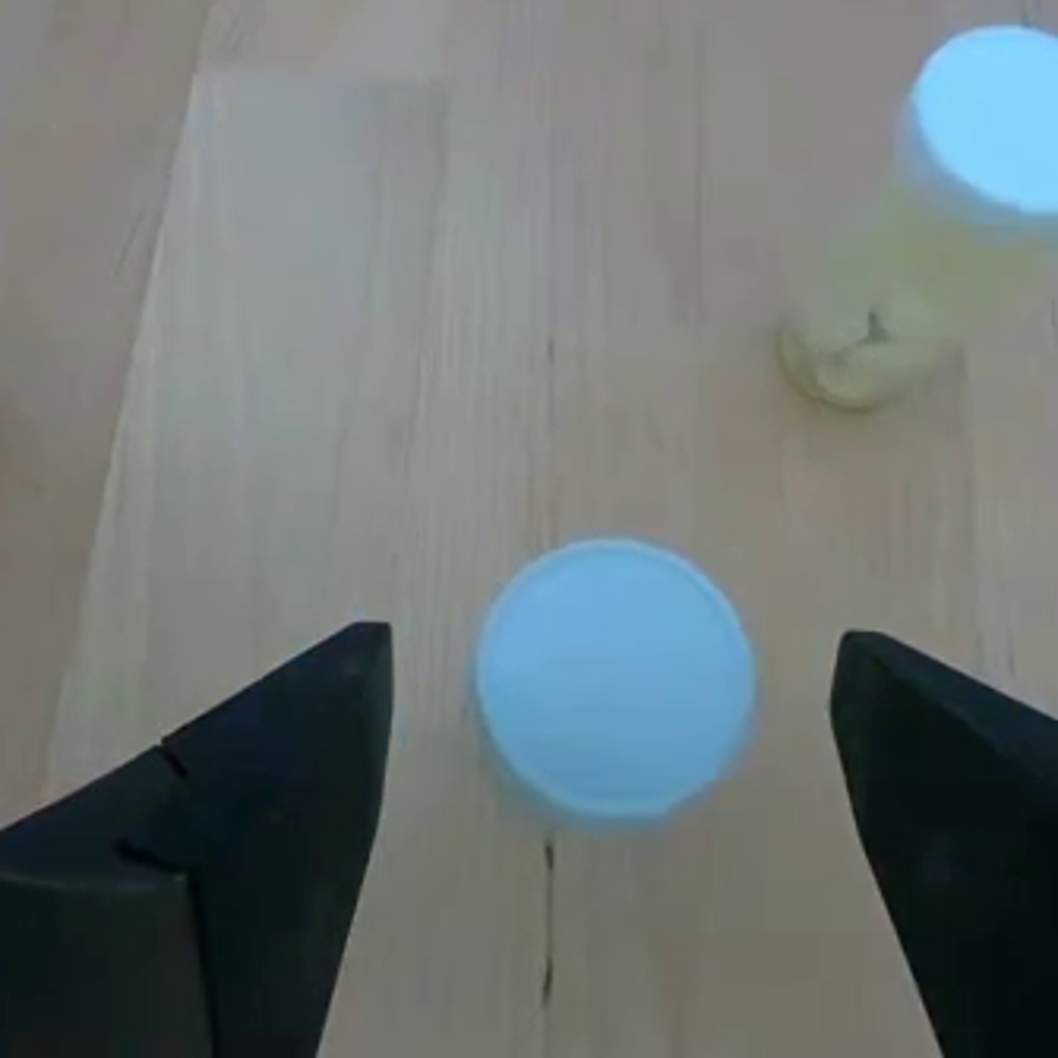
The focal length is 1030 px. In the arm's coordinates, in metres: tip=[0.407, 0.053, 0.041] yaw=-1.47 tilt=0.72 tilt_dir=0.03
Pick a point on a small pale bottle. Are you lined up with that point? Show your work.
Small pale bottle: pixel (1015, 146)
Going straight down, the gripper lands at: (573, 739)
Offset right in the image ≈ 0.046 m
Offset up in the image ≈ 0.057 m
Image right, in the arm's axes = (cos(yaw), sin(yaw)) = (cos(-1.47), sin(-1.47)) = (0.101, -0.995)
Image up, in the arm's axes = (-sin(yaw), cos(yaw)) = (0.995, 0.101)
Move = offset right · image right + offset up · image up = 0.046 · (0.101, -0.995) + 0.057 · (0.995, 0.101) = (0.061, -0.040) m
Target = tip + move = (0.407, 0.053) + (0.061, -0.040) = (0.468, 0.013) m
Length of the move = √(0.061² + (-0.040)²) = 0.073 m
Lined up (within 0.02 m)? 0.073 ≥ 0.02, so no
